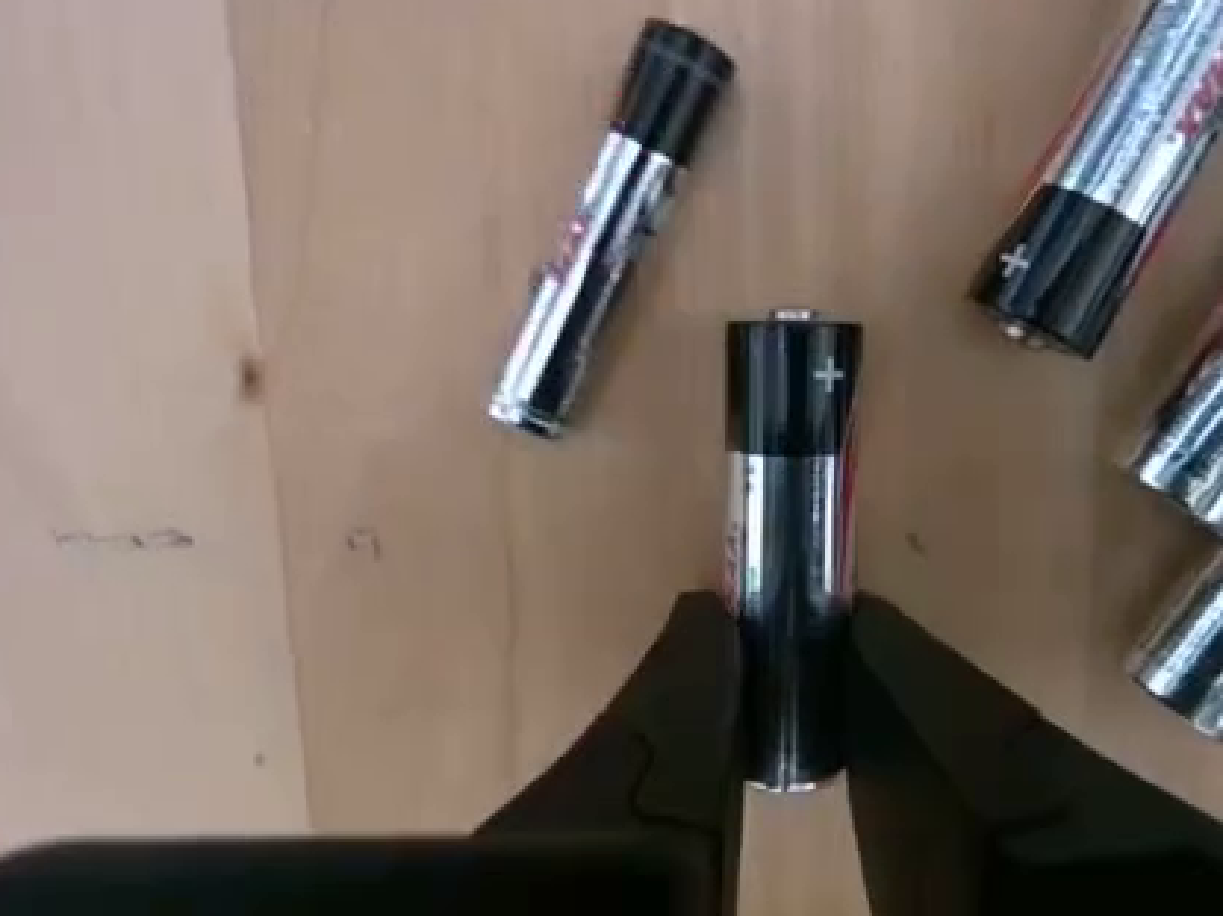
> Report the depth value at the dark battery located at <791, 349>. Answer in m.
about 0.086m
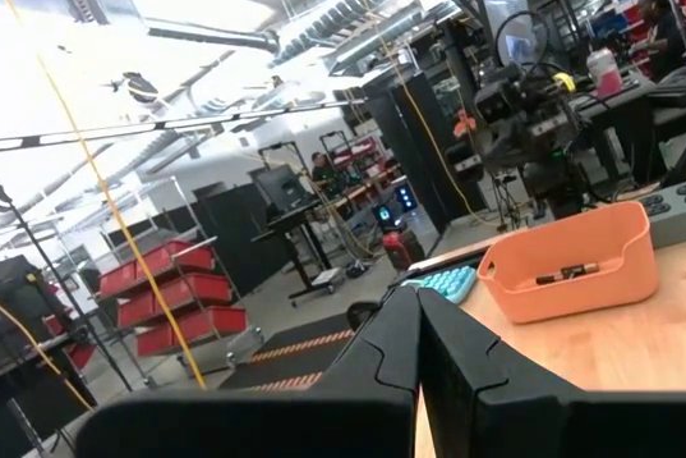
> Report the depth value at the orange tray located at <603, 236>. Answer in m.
about 0.559m
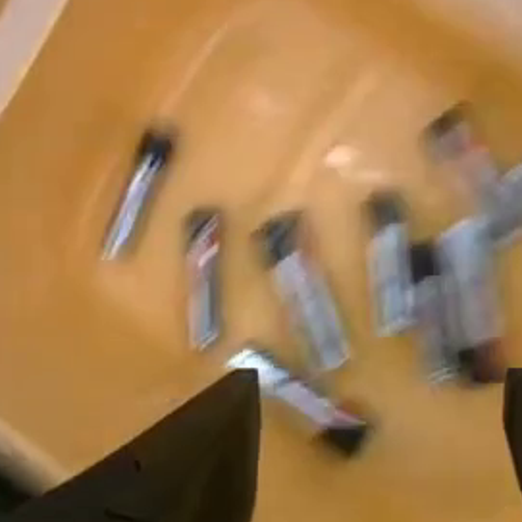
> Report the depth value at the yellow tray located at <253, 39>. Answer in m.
about 0.198m
